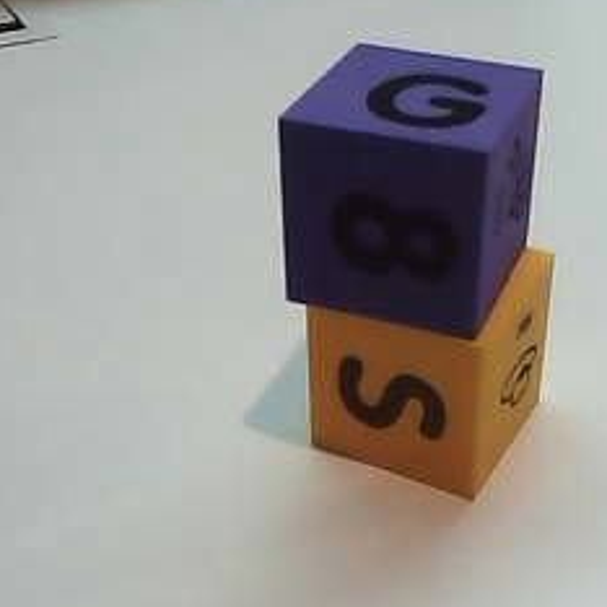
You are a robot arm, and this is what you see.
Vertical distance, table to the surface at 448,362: 1.7in
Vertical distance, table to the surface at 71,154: 0.0in
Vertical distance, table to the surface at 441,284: 2.6in
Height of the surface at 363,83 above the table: 4.0in
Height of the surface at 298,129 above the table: 3.9in
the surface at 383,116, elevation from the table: 4.0in
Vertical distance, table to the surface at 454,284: 2.6in
